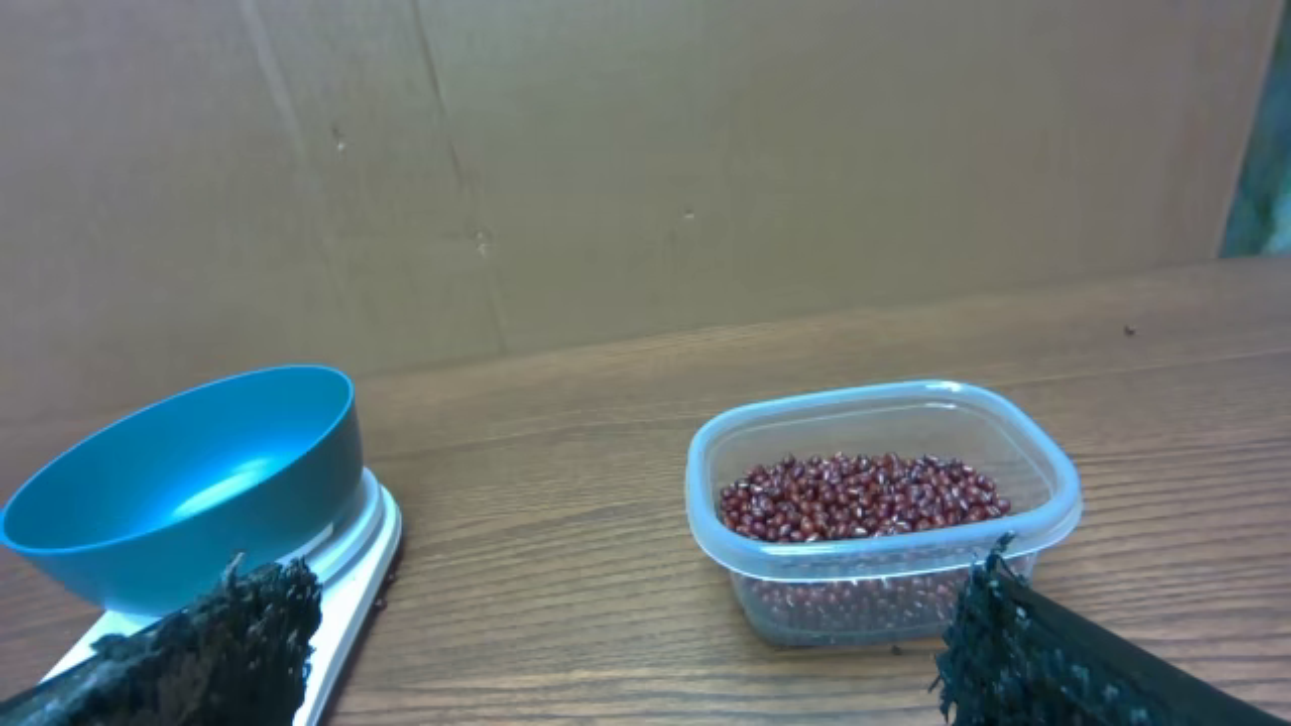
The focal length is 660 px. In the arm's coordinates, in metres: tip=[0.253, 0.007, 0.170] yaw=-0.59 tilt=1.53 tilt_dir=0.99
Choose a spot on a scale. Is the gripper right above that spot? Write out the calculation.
Scale: at (347, 555)
Going straight down, the gripper lands: below the picture
Offset right in the picture ~ -0.185 m
Offset up in the picture ~ 0.196 m
Picture right, in the arm's axes = (cos(yaw), sin(yaw)) = (cos(-0.59), sin(-0.59)) = (0.831, -0.556)
Picture up, in the arm's axes = (-sin(yaw), cos(yaw)) = (0.556, 0.831)
Move = offset right * picture right + offset up * picture up = -0.185 * (0.831, -0.556) + 0.196 * (0.556, 0.831) = (-0.045, 0.266) m
Target = tip + move = (0.253, 0.007) + (-0.045, 0.266) = (0.208, 0.273) m
Length of the move = sqrt((-0.045)**2 + 0.266**2) = 0.270 m
Lined up (within 0.02 m)? 0.270 >= 0.02, so no
